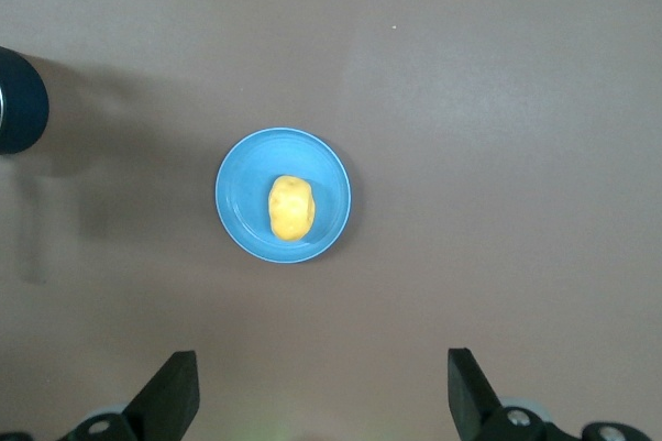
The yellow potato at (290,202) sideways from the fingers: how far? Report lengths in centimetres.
left: 6.8 centimetres

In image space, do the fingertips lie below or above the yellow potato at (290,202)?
below

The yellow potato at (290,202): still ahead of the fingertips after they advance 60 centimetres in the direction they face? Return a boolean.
false

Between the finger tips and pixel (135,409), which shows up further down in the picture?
pixel (135,409)

